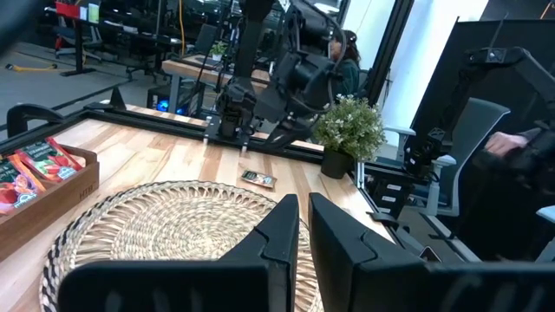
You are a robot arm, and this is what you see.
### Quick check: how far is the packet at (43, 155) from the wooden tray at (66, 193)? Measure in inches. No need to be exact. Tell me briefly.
The distance from the packet at (43, 155) to the wooden tray at (66, 193) is 3 in.

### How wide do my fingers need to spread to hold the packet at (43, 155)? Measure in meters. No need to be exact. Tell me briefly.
The breadth of the packet at (43, 155) is about 0.07 m.

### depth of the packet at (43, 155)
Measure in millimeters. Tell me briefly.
From the lens, the packet at (43, 155) is about 408 mm away.

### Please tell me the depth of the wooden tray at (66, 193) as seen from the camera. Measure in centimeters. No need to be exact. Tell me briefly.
From the viewpoint of this photo, the wooden tray at (66, 193) is 40 cm away.

